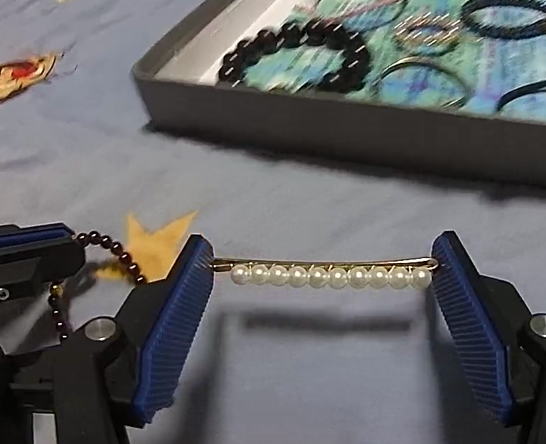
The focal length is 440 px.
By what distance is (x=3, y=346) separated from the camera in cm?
16.7

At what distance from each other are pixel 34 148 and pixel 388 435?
23.2 centimetres

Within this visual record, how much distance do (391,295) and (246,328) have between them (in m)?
0.050

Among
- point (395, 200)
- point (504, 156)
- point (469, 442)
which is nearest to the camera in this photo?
point (469, 442)

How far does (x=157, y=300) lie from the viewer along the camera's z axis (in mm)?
95

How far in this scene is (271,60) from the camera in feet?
0.781

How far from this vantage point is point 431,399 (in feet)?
0.376

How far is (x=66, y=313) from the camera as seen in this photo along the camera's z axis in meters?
0.171

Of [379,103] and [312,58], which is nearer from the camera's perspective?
[379,103]

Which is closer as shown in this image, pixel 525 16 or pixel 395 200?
pixel 395 200

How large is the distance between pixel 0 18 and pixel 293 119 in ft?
1.551

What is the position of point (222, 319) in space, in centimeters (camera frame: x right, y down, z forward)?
(-1.8, 3.5, 15.3)

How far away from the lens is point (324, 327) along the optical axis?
0.454ft

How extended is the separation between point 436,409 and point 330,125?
109mm

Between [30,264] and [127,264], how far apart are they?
0.041 metres

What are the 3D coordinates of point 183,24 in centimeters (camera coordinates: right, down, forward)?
(-5.5, -11.3, 23.1)

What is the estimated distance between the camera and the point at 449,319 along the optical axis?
0.333ft

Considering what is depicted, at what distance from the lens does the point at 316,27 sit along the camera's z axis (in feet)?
0.768

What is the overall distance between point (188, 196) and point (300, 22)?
0.490 ft

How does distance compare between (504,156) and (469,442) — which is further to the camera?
(504,156)

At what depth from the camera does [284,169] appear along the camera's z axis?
0.182m

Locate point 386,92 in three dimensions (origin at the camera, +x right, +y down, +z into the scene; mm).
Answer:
(55, -62, 199)

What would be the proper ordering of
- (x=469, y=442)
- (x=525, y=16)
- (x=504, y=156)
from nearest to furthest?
(x=469, y=442)
(x=504, y=156)
(x=525, y=16)
